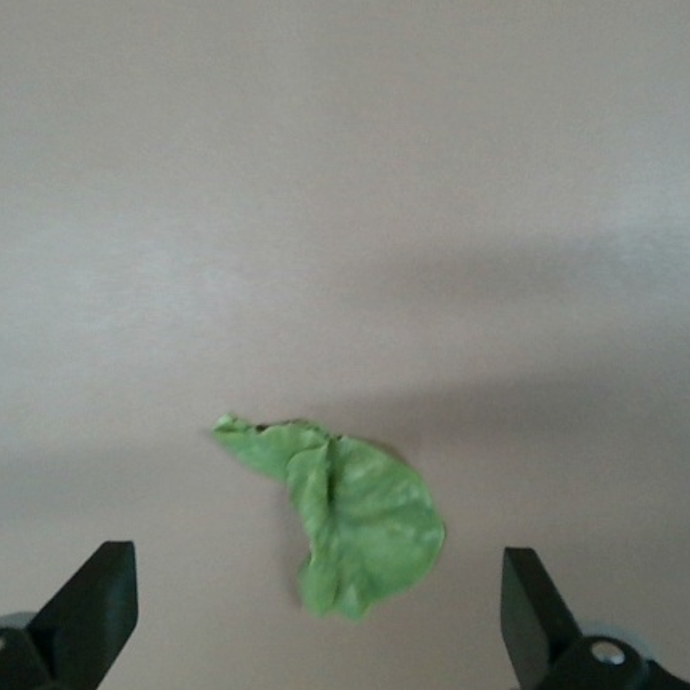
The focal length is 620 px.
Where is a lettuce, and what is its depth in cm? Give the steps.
Location: (347, 514)
Endpoints: (298, 421), (393, 596)
Span in pixels = √((393 − 298)² + (596 − 421)²) = 199 px
Actual span ≈ 12.0 cm
Distance = focal length × actual span / span in pixels = 620 × 12.0 / 199 = 37.4 cm
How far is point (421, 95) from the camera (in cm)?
34.8
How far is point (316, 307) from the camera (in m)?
0.356
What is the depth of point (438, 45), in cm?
34.6
